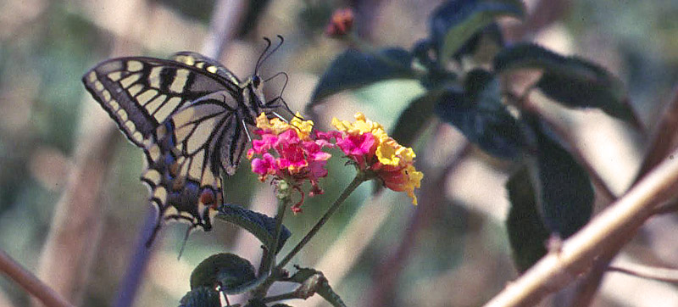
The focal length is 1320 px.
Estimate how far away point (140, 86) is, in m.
0.315
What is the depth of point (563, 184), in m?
0.321
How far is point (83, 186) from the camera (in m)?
0.428
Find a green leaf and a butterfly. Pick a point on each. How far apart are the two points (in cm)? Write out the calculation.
Green leaf: pixel (570, 79), depth: about 34.4 cm
Butterfly: pixel (182, 125), depth: about 33.4 cm
Difference across the image: about 10.1 cm
Depth difference = 34.4 - 33.4 = 1.0 cm
Straight-line distance = sqrt(difference across the image^2 + depth difference^2) = sqrt(10.1^2 + 1.0^2) = 10.1 cm
